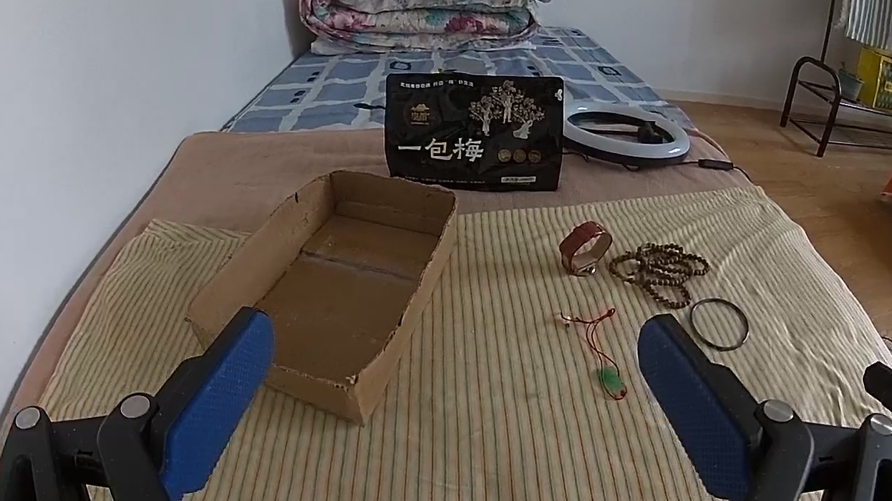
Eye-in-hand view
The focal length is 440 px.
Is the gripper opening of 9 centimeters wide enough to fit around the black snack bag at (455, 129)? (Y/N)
N.
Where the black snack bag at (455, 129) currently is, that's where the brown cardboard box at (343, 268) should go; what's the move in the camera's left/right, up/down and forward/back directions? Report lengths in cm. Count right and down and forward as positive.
[11.8, -16.1, 13.1]
